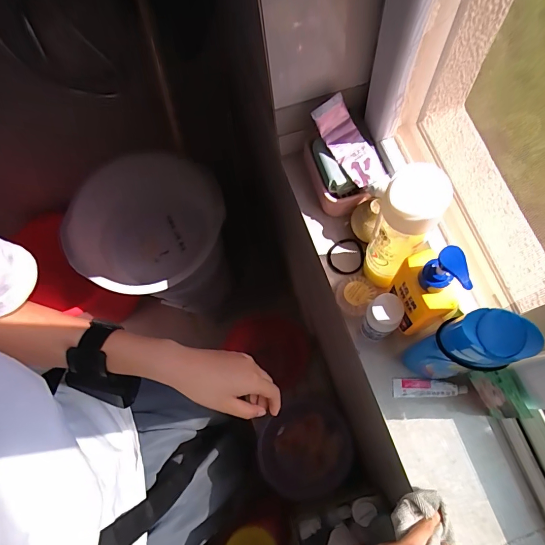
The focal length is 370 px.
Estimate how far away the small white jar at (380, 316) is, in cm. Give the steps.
Opposite edges: (393, 294), (372, 340)
Real size: about 6.2 cm
Size in the image = sqrt((393 - 372)^2 + (340 - 294)^2) = 51 px
Distance = focal length * real size / size in the image = 370 * 6.2 / 51 = 45.0 cm
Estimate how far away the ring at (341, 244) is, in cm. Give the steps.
Opposite edges: (325, 256), (364, 256)
Real size: about 5.6 cm
Size in the image = 364 - 325 = 39 px
Distance = focal length * real size / size in the image = 370 * 5.6 / 39 = 53.1 cm
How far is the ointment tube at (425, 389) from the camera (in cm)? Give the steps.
Opposite edges: (392, 388), (468, 388)
Real size: about 9.8 cm
Size in the image = 468 - 392 = 76 px
Distance = focal length * real size / size in the image = 370 * 9.8 / 76 = 47.7 cm
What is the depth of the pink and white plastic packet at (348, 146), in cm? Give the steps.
Opposite edges: (328, 100), (380, 185)
Real size: about 13.5 cm
Size in the image = sqrt((380 - 328)^2 + (185 - 100)^2) = 100 px
Distance = focal length * real size / size in the image = 370 * 13.5 / 100 = 50.0 cm
